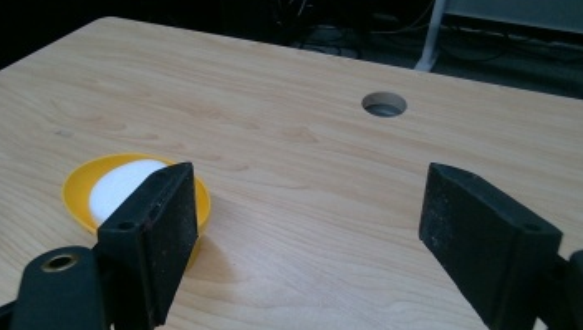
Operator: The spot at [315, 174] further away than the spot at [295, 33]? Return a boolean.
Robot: false
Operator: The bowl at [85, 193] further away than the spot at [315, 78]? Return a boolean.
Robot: false
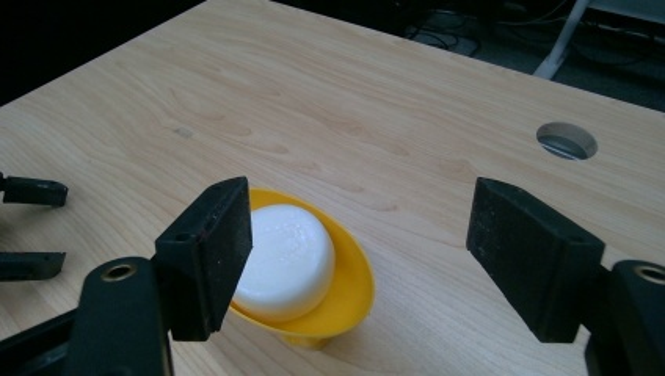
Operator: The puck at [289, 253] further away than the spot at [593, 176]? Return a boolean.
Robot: false
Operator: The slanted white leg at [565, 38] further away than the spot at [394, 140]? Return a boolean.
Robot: true
